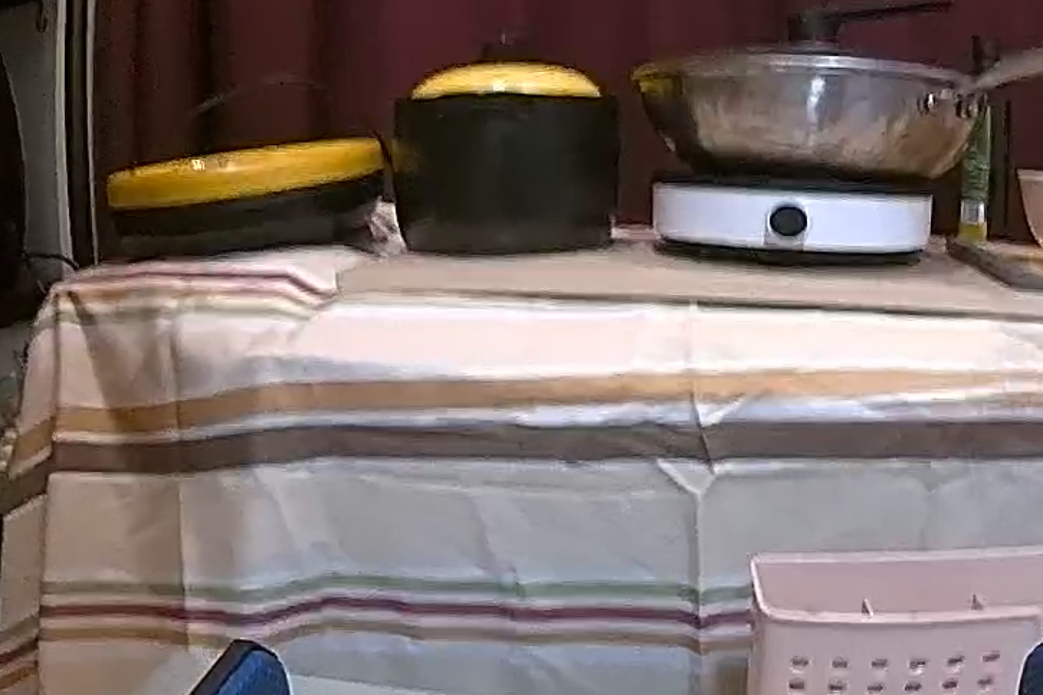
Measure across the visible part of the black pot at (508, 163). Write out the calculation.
Actual size ≈ 21.3 cm
Edge pixels: (392, 157), (619, 157)
Size in pixels = 619 - 392 = 227 px
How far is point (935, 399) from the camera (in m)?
0.579
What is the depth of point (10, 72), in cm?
85.3
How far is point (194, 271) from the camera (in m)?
0.718
